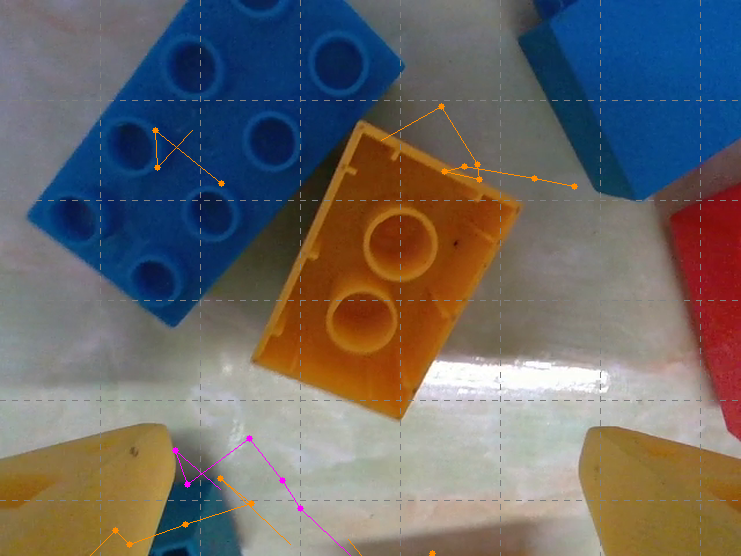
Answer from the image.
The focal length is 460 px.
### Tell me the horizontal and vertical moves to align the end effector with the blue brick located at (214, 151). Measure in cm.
left: 2.7 cm, up: 5.4 cm

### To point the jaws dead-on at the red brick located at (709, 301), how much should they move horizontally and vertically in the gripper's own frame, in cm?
right: 7.5 cm, up: 1.8 cm

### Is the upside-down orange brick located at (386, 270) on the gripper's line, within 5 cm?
yes

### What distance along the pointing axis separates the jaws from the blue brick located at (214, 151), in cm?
0.7 cm

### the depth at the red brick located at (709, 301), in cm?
10.2 cm

